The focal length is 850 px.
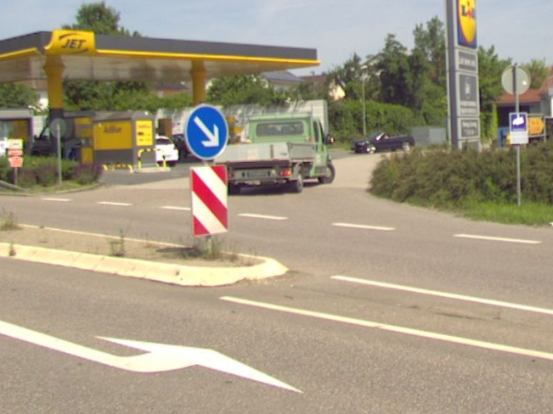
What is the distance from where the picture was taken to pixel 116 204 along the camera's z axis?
900 inches

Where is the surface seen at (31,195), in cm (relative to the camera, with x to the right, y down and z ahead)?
(-723, -38, 2656)

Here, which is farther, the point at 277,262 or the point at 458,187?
the point at 458,187

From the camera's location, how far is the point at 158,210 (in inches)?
807

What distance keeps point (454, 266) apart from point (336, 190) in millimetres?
15627

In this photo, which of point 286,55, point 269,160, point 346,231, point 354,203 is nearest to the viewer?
point 346,231

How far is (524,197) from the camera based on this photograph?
17.0m

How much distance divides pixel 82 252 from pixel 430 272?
14.3 ft

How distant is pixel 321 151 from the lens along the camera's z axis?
2678cm

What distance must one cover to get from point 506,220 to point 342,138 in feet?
154

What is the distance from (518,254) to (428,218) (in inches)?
231

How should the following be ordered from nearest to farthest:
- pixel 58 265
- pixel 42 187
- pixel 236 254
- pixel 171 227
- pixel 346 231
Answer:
pixel 58 265 < pixel 236 254 < pixel 346 231 < pixel 171 227 < pixel 42 187

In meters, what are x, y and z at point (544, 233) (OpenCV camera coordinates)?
(4.43, 0.44, 13.65)

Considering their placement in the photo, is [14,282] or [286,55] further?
[286,55]

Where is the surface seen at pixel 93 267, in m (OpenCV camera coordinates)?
(-2.07, 0.66, 10.25)

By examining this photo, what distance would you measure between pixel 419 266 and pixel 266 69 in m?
36.8

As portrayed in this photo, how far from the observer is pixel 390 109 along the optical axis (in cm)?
6881

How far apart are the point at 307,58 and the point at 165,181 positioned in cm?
1579

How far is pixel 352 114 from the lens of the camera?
206 ft

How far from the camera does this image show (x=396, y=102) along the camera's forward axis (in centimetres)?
7291

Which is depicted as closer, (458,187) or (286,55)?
(458,187)

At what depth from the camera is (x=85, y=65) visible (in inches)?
1618

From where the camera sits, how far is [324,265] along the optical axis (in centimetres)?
1034
